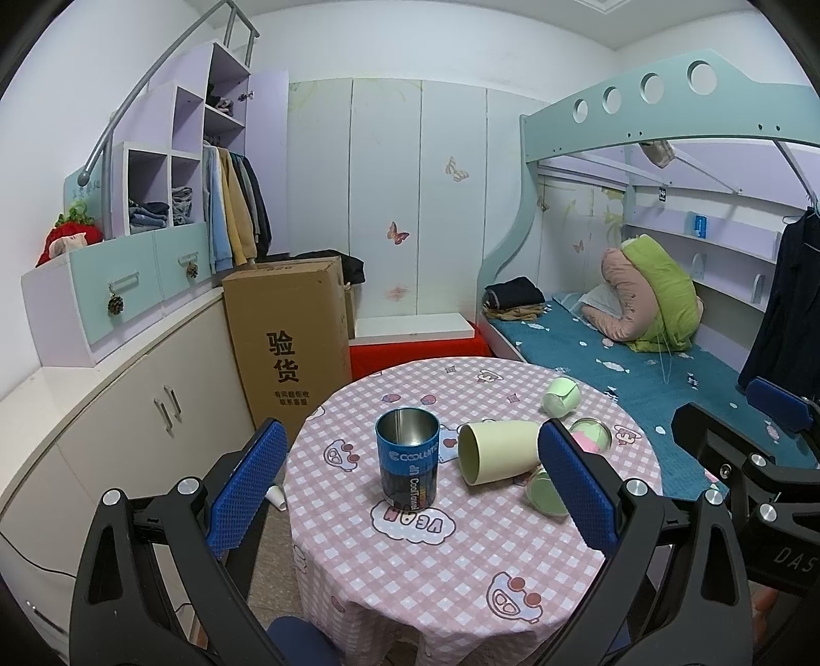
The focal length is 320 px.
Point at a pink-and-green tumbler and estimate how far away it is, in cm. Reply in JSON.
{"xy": [592, 434], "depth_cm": 34.3}
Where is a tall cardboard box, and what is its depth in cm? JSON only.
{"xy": [292, 333], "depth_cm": 114.2}
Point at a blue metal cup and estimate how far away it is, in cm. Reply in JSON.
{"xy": [408, 456], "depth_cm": 28.9}
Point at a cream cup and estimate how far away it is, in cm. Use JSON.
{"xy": [495, 451], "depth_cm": 33.4}
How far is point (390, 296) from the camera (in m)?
1.892
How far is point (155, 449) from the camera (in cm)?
58.8
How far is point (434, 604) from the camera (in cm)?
21.3
